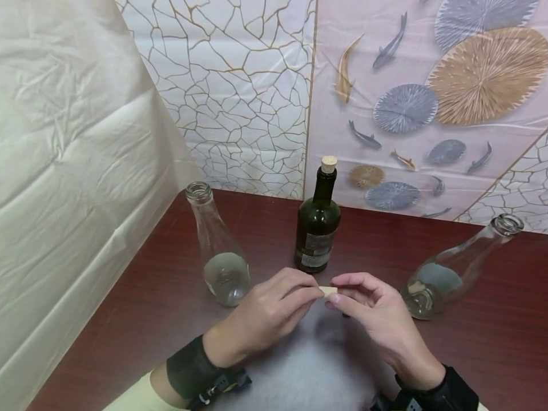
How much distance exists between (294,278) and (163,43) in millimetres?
426

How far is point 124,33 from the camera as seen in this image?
1.443ft

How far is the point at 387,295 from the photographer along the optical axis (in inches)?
13.91

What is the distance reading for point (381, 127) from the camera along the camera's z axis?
0.482 m

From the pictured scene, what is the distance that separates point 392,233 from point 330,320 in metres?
0.291

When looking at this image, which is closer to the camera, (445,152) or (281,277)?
(281,277)

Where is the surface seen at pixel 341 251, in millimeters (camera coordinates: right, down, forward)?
(158, 119, 629)

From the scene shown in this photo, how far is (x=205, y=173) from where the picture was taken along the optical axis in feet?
2.391

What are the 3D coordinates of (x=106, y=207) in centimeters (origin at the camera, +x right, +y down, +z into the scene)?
(-28.5, 0.3, 50.4)

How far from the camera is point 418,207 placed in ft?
2.114

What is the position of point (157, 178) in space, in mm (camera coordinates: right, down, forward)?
(-258, -67, 644)

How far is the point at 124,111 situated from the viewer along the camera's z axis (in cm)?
49.3

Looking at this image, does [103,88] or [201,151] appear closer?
[103,88]

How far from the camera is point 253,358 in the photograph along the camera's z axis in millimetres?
483

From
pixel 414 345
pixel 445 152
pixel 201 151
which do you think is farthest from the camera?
pixel 201 151

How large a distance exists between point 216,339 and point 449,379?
0.287m

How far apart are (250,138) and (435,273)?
17.65 inches

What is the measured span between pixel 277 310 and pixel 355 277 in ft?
0.414

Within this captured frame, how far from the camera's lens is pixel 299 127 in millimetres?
541

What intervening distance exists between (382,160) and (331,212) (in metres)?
0.187

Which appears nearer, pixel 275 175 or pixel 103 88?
pixel 103 88

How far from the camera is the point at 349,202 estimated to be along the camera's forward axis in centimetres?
69.5

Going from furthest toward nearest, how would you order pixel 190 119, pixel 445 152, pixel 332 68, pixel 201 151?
pixel 201 151
pixel 190 119
pixel 445 152
pixel 332 68
